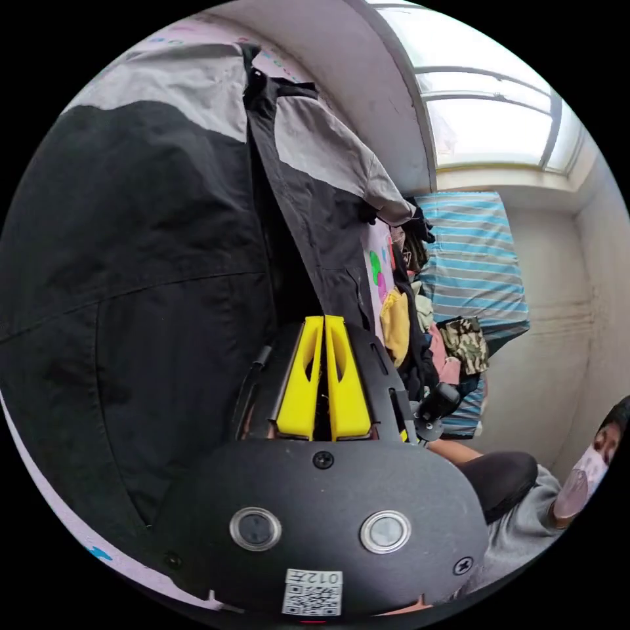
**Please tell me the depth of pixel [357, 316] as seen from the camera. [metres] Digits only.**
0.385

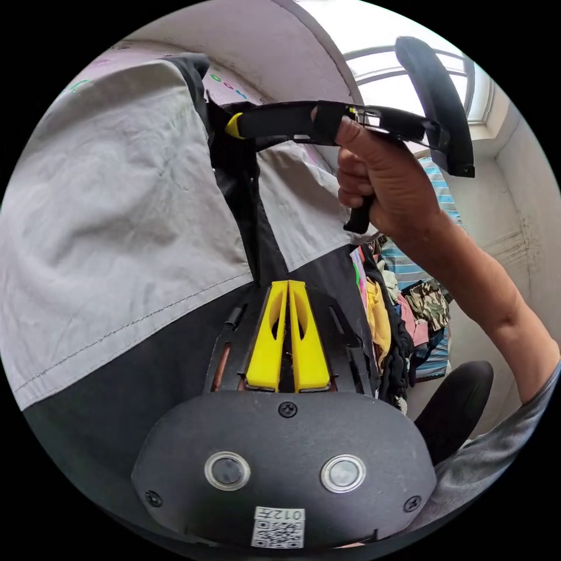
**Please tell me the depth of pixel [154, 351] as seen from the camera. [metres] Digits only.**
0.069

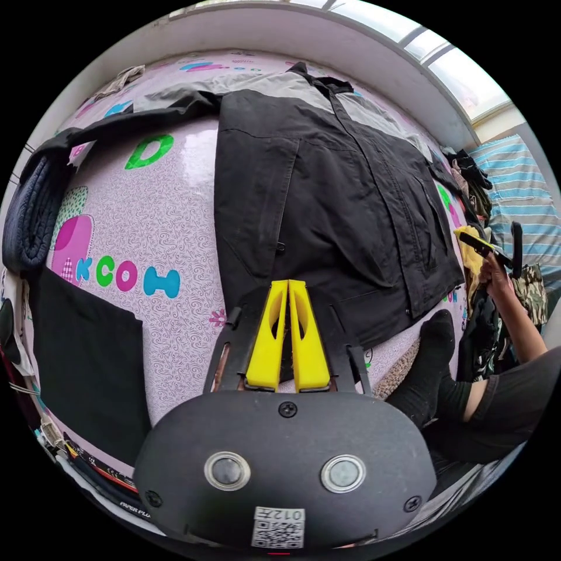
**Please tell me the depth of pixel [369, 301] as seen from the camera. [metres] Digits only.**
0.226

